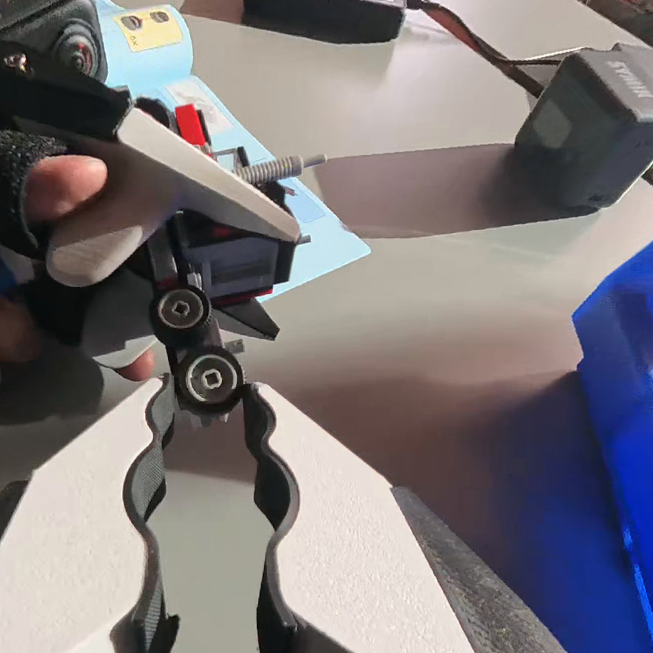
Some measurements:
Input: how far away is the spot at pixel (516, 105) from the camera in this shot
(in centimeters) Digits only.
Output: 46.7
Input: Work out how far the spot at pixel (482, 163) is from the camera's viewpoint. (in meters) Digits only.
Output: 0.406
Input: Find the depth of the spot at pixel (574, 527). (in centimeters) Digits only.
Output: 23.2
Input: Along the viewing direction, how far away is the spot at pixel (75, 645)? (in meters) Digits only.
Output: 0.053
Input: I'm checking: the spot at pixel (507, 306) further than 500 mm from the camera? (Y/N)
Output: N
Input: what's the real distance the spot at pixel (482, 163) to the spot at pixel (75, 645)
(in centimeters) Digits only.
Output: 40.2
